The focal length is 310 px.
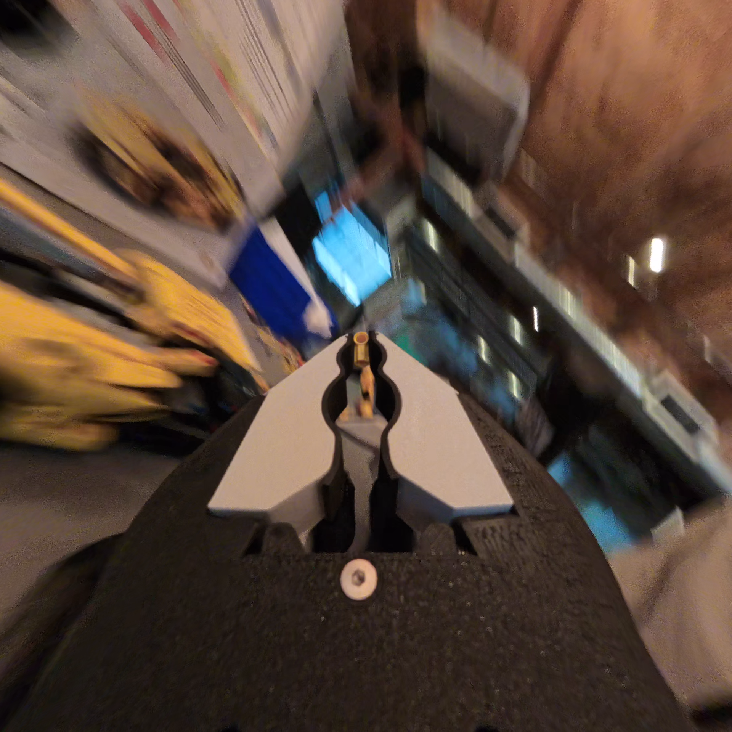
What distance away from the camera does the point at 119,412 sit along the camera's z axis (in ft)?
0.414

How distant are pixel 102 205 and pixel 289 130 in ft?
1.116

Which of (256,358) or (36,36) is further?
(256,358)

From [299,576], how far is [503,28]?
13.269ft

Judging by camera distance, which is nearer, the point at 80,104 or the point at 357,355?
the point at 357,355

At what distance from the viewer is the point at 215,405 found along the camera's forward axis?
0.203 m

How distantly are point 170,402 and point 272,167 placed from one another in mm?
491

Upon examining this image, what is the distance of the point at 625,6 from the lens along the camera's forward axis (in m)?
1.946

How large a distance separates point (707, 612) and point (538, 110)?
392.4 centimetres

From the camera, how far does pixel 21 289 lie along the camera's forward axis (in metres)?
0.132

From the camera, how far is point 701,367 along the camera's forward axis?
325.0 cm

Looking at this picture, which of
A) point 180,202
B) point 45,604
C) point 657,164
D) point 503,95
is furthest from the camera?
point 657,164

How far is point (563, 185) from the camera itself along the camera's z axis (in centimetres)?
320.3

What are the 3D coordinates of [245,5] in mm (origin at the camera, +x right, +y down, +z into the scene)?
(-141, -421, 359)

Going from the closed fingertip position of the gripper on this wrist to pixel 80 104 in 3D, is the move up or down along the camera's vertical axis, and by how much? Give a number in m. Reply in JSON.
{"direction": "up", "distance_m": 0.199}

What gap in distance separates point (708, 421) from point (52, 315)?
4.544 m

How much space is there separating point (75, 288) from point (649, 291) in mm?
4423

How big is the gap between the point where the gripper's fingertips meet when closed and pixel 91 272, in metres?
0.150

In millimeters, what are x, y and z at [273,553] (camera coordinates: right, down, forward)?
(-17, 34, 56)

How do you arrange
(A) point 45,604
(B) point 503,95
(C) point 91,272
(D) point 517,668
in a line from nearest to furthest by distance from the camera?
(D) point 517,668 → (A) point 45,604 → (C) point 91,272 → (B) point 503,95

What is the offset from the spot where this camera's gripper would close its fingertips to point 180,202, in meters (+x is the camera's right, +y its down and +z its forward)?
(-0.224, -0.183, 0.218)

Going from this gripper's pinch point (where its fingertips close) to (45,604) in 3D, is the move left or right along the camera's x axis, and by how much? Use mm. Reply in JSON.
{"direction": "left", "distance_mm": 98}

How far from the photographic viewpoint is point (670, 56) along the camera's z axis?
76.25 inches

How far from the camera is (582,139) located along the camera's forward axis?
107.55 inches

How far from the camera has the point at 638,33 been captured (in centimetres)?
197.9

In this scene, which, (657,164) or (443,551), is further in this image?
(657,164)

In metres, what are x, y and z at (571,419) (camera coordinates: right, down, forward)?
(0.137, 0.036, 0.205)
